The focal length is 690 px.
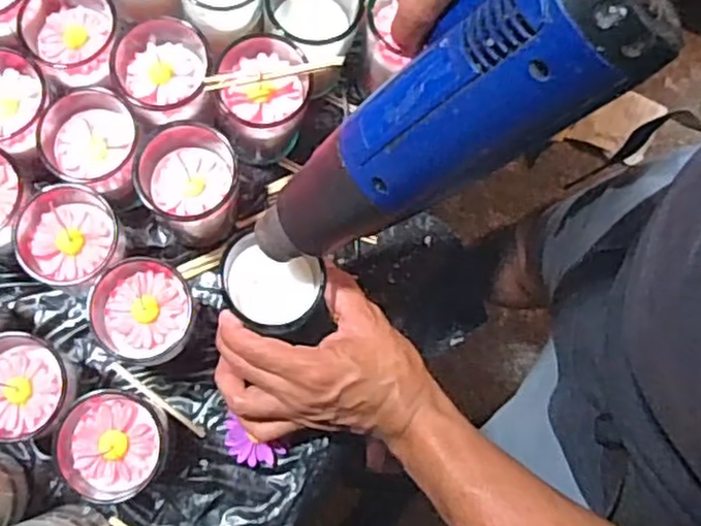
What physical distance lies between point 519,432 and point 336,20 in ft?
1.20

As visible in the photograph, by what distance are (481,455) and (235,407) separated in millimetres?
161

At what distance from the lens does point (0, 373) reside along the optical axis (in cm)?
43.9

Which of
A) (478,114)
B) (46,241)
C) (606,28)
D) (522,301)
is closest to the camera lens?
(606,28)

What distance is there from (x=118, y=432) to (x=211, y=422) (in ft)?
0.30

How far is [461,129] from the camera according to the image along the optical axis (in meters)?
0.33

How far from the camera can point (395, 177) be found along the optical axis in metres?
0.36

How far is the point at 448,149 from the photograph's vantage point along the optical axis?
340 mm

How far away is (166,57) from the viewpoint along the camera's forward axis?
500 mm

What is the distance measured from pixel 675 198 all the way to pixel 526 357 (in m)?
0.94

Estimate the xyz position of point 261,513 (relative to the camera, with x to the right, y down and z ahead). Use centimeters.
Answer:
(-6.8, 18.6, 50.9)

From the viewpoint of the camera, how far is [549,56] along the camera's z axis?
0.30 meters

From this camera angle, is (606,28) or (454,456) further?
(454,456)

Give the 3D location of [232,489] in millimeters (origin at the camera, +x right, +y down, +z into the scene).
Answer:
(-90, 170, 512)

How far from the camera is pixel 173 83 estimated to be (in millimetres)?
497

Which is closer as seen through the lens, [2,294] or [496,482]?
[496,482]

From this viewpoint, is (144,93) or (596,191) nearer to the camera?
(144,93)

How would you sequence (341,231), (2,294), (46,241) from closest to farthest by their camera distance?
(341,231) → (46,241) → (2,294)

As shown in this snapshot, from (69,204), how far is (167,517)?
24.2 cm

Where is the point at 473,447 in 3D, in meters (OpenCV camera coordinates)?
(0.073, 0.114, 0.444)

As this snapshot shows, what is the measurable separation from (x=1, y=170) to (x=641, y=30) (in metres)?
0.40

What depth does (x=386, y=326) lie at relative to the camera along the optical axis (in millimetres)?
476

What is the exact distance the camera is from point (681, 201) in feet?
1.21
